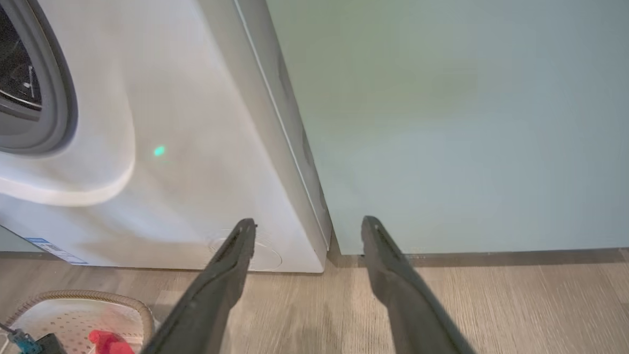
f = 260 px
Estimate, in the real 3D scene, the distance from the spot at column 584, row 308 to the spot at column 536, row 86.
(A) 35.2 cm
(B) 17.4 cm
(A) 35.2 cm
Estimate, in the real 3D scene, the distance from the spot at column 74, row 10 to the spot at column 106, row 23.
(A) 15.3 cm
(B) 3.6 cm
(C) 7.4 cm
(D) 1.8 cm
(B) 3.6 cm
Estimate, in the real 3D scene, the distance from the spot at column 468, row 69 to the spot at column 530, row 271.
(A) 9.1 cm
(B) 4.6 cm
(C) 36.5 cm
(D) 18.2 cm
(C) 36.5 cm
